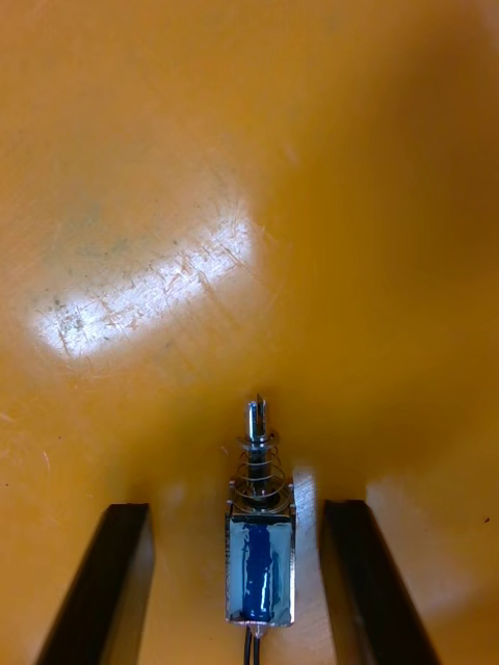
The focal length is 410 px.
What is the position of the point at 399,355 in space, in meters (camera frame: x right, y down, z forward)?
(0.035, 0.007, 0.090)

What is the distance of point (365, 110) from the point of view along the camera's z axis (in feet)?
0.26

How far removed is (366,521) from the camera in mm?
89

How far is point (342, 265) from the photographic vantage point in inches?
3.37

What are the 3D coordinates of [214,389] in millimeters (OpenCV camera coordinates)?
(-6, 15, 94)

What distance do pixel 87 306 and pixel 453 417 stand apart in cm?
8.6

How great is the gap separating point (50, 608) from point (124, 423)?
64 millimetres

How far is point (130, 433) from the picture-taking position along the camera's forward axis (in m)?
0.10

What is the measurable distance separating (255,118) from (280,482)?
77mm

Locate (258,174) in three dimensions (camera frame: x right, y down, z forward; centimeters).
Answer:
(0.4, -3.0, 8.2)

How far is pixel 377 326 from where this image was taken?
8.8 cm

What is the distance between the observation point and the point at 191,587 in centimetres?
10.9

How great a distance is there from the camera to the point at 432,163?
0.08m

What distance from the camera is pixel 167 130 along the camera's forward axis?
8.1 cm

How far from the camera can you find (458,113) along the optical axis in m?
0.08

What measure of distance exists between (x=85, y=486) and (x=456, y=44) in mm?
126

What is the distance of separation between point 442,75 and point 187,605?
0.455 ft

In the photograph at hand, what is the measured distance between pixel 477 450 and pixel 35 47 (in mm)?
128
